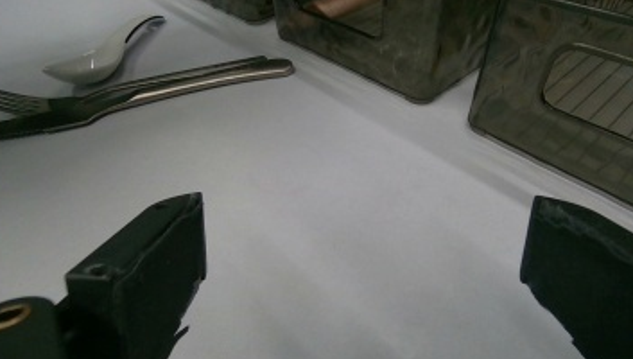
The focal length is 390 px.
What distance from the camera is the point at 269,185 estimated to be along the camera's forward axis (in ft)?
0.651

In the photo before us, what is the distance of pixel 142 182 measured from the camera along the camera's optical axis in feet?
0.682

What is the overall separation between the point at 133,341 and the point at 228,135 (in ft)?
0.582

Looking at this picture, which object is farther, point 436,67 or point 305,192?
point 436,67

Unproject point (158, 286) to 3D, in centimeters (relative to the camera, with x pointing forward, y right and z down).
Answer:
(7.0, -2.8, 1.9)

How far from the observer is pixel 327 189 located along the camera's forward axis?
19.3 centimetres

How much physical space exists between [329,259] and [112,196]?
12.0 cm

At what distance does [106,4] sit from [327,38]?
0.889ft

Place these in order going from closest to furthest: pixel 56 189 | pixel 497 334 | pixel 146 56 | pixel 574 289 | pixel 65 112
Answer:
pixel 574 289 < pixel 497 334 < pixel 56 189 < pixel 65 112 < pixel 146 56

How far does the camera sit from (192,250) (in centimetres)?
8.5

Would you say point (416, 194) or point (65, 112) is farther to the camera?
point (65, 112)

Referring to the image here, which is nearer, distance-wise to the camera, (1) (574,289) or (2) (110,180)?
(1) (574,289)

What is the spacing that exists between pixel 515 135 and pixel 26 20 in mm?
450

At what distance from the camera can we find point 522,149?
0.646ft

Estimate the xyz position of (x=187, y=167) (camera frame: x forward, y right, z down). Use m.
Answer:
(0.213, -0.070, -0.006)

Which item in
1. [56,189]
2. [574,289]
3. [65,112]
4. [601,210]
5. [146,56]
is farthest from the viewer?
[146,56]

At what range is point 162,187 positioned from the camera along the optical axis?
0.204m

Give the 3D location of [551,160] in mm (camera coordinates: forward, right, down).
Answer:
(187, 115, -9)

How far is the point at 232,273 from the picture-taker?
163 millimetres

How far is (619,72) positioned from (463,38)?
4.27 inches

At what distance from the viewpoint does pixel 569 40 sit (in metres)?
0.156

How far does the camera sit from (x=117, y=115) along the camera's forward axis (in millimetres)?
255

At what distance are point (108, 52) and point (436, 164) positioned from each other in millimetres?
252
